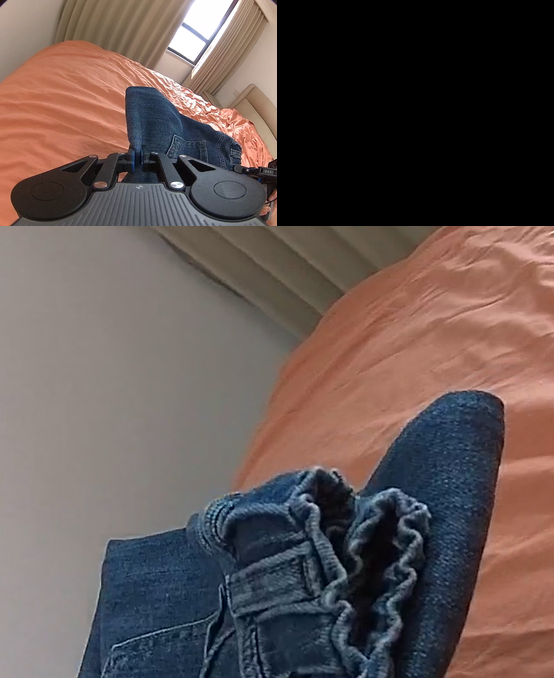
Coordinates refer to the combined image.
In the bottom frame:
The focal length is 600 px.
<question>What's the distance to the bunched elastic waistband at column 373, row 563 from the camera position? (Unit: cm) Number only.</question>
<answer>13.2</answer>
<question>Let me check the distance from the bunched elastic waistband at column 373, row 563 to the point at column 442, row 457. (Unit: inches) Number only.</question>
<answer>1.3</answer>
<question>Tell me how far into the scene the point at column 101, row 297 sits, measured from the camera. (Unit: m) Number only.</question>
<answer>1.727</answer>
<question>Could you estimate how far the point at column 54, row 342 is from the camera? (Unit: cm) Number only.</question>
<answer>157.1</answer>
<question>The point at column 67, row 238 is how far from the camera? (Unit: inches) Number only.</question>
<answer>68.7</answer>
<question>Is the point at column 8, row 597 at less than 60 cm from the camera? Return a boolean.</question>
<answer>False</answer>
